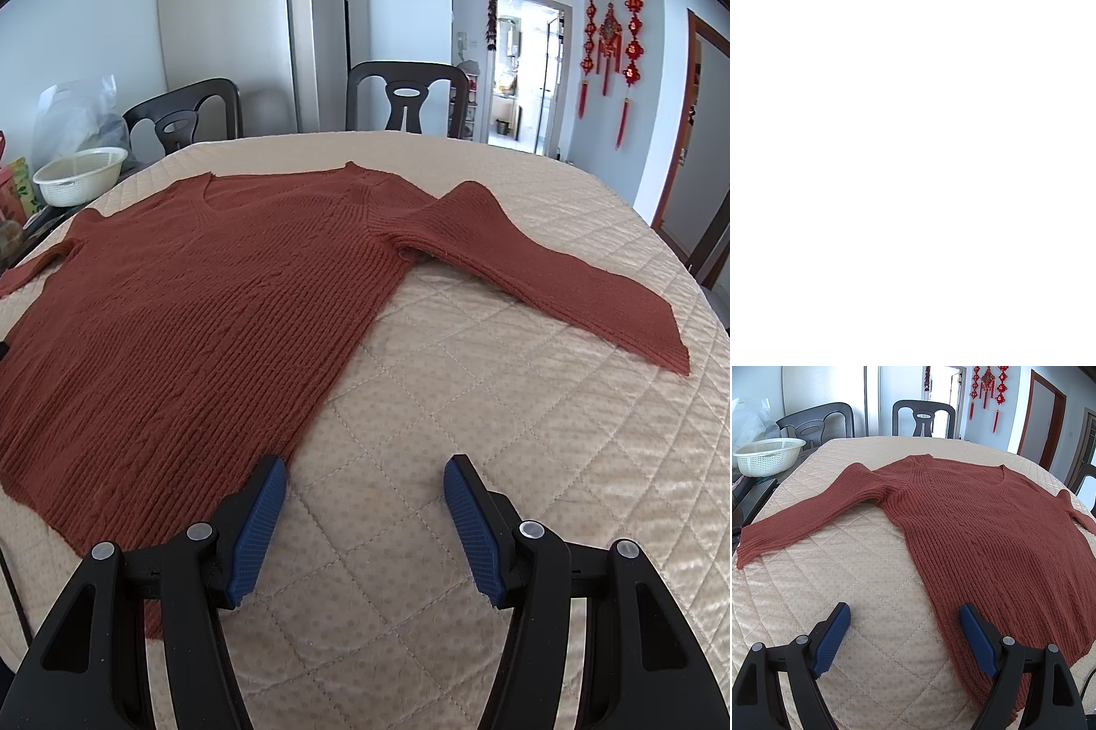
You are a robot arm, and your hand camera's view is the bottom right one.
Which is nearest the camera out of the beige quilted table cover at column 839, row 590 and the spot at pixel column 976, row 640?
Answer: The spot at pixel column 976, row 640.
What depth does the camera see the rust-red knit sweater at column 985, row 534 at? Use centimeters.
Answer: ~16.7 centimeters.
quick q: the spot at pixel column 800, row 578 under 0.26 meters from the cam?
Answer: Yes.
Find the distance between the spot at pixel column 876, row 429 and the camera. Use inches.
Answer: ~35.4 inches.
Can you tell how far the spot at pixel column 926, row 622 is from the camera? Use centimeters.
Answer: ~11.5 centimeters.
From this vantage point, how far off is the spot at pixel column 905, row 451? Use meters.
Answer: ~0.378 meters.
